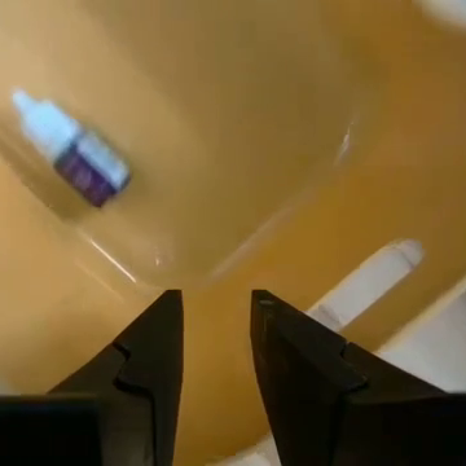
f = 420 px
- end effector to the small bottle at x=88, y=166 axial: 5.4 cm
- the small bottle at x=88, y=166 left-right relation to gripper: left
